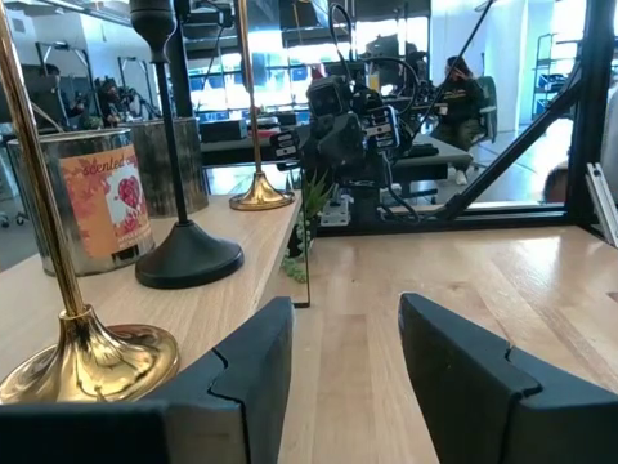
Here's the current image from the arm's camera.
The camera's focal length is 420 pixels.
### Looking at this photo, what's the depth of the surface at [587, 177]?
0.678m.

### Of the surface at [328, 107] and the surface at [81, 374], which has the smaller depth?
The surface at [81, 374].

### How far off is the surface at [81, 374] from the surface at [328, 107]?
0.512m.

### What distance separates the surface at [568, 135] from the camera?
0.713m.

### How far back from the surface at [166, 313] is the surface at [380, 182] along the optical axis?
0.526m.

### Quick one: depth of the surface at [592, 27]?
0.620m.

